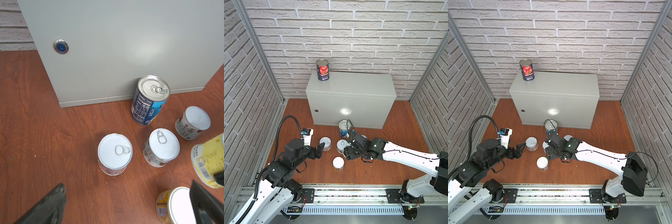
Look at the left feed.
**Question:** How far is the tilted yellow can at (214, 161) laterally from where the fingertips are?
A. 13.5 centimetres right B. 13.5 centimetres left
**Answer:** A. 13.5 centimetres right

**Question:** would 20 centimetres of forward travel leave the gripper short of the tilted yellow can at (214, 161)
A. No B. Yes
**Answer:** A. No

